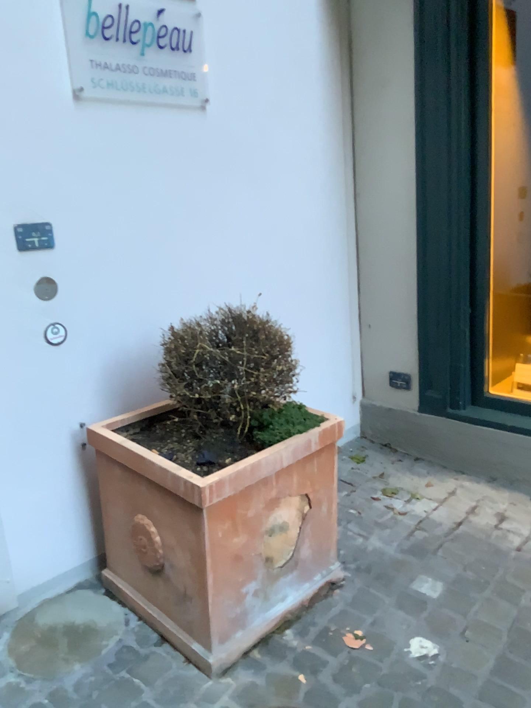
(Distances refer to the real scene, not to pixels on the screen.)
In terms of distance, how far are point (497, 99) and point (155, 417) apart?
2.41 metres

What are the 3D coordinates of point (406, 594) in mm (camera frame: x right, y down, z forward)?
(433, 756, 1779)

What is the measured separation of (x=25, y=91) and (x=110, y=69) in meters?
0.30

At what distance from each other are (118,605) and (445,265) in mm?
1775

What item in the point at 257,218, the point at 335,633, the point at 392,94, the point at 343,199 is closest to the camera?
the point at 335,633

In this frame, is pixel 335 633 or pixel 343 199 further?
pixel 343 199

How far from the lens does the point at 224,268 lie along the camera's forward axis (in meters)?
2.21

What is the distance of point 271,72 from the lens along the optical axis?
2270mm

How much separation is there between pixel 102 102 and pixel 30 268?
563 millimetres

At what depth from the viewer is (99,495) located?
6.03 feet

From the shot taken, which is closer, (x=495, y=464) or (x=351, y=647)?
(x=351, y=647)

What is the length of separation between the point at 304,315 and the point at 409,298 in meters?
0.48

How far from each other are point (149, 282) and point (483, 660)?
58.7 inches

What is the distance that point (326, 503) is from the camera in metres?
1.78

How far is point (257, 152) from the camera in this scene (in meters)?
2.27

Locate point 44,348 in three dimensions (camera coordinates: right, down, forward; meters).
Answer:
(-0.66, 0.01, 1.75)

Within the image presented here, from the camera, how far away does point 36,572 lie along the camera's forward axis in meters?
1.80

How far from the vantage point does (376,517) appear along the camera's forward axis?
2215mm

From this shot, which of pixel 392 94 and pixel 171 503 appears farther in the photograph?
pixel 392 94

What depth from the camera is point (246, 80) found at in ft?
7.18

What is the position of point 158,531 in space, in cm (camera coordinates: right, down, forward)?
(-29, 51, 160)

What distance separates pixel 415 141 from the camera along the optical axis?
7.90 ft

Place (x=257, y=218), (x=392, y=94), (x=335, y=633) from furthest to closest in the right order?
(x=392, y=94) > (x=257, y=218) > (x=335, y=633)
